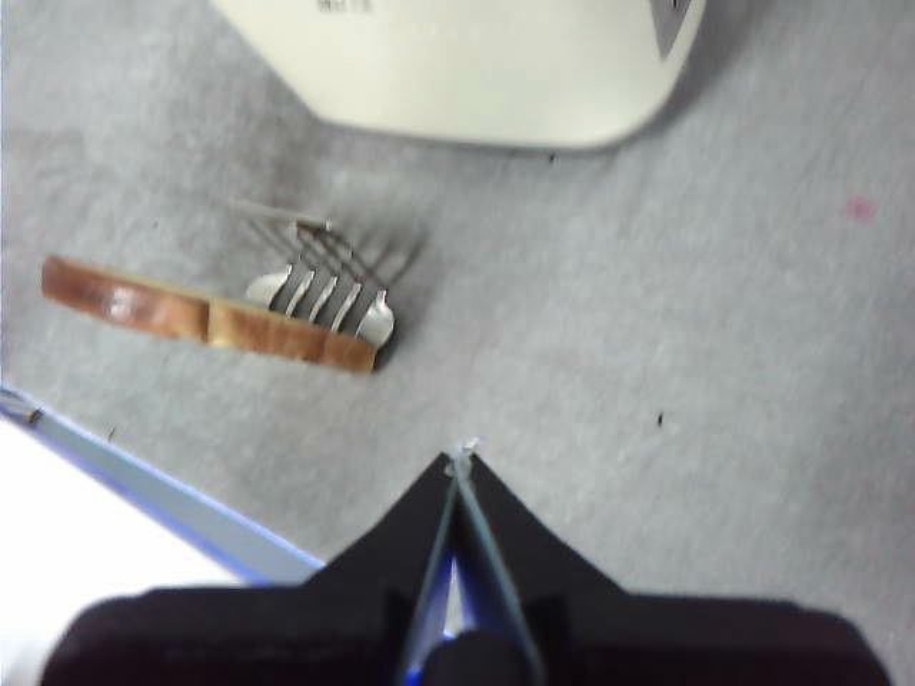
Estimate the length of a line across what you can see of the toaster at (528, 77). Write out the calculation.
Real size: about 22.9 cm
Edge pixels: (279, 77), (679, 77)
Apparent size = 679 - 279 = 400 px
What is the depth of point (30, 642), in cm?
40.0
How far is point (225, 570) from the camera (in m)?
0.363
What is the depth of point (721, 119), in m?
0.340
